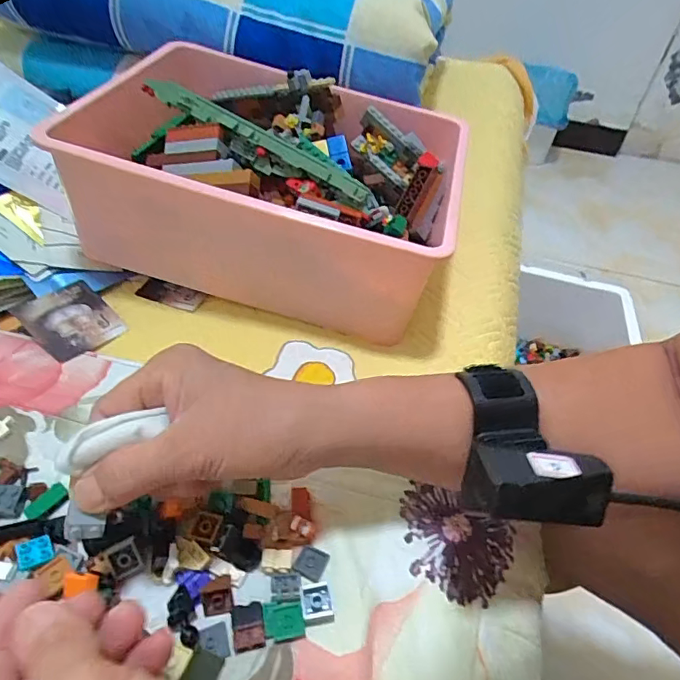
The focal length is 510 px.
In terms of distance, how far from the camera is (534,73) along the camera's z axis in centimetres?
145.8

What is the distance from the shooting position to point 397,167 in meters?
0.460

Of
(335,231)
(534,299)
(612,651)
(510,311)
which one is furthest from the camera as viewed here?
(534,299)

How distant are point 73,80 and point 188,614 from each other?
0.583 metres

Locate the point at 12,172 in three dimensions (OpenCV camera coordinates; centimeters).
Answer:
(-27.5, -14.1, 42.7)

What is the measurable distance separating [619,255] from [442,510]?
1308 millimetres

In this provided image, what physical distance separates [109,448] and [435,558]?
0.186 m

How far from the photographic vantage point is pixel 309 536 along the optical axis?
0.941ft

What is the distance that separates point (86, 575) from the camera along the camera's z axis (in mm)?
264

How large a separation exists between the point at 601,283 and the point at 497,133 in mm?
373

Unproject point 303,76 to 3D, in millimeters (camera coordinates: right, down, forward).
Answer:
(-32, -231, 445)

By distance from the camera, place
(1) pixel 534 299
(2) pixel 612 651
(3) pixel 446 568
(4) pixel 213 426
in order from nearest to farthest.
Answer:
(4) pixel 213 426
(3) pixel 446 568
(2) pixel 612 651
(1) pixel 534 299

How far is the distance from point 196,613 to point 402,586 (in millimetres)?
111

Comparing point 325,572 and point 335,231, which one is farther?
point 335,231

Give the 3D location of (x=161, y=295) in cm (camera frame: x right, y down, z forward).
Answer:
(-15.3, -3.8, 43.5)

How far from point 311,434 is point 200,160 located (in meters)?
0.260

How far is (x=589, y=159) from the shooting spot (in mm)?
1760

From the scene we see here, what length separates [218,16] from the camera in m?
0.503

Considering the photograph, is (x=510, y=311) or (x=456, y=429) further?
(x=510, y=311)

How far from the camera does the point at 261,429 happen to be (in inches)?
9.03

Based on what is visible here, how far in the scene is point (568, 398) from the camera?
266 mm

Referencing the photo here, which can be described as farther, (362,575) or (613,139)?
(613,139)

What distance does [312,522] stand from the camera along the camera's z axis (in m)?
0.294
